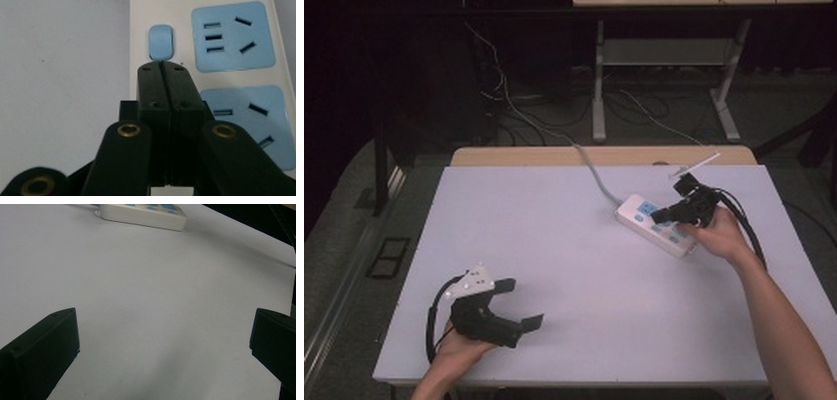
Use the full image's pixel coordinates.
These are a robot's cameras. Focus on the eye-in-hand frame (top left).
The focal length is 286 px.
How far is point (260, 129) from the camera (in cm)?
11.4
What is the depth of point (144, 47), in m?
0.139
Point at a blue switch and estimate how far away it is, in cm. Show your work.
Location: (161, 43)
Endpoints: (148, 43), (172, 43)
Size in the image = 172 − 148 = 24 px
Actual size ≈ 1.1 cm
Distance from the camera = focal length × actual size / size in the image = 286 × 1.1 / 24 = 13.1 cm
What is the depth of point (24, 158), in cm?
16.2
